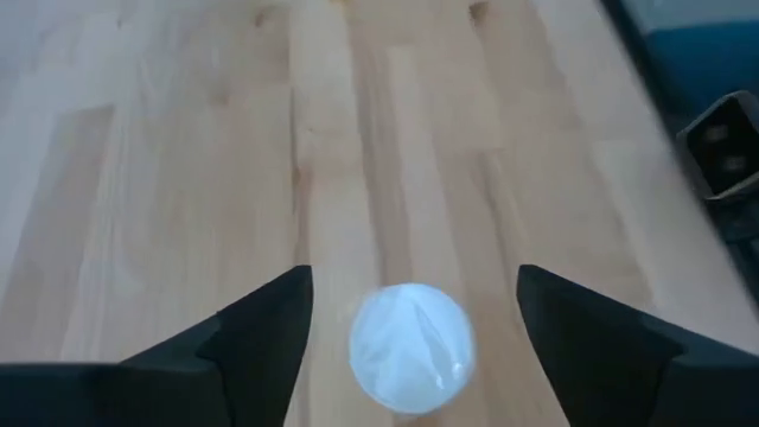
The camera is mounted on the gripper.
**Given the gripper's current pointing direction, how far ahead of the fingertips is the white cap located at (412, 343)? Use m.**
0.017 metres forward.

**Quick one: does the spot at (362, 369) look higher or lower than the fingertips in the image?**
Lower.

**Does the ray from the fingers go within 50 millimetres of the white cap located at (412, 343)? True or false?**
true

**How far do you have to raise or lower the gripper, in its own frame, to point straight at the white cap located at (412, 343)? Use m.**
0.033 metres down.

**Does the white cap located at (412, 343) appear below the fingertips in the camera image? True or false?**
True.

